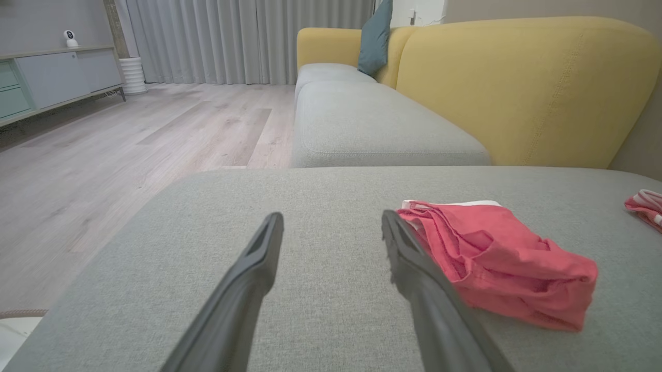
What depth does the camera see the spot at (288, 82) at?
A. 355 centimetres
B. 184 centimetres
A.
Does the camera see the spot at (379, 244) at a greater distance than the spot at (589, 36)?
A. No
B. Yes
A.
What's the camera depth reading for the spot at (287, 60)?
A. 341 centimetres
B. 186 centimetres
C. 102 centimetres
A.
